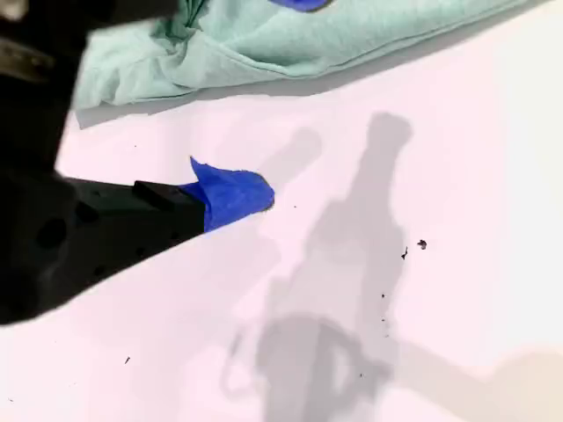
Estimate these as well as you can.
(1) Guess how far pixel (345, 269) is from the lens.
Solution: Somewhere near 15.5 centimeters.
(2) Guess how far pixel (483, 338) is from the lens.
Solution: Somewhere near 12.3 centimeters.
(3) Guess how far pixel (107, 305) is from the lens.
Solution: Somewhere near 22.7 centimeters.
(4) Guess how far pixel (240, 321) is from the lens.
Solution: Somewhere near 17.7 centimeters.
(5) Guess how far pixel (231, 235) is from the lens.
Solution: Somewhere near 19.2 centimeters.
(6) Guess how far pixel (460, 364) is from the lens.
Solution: Somewhere near 12.4 centimeters.
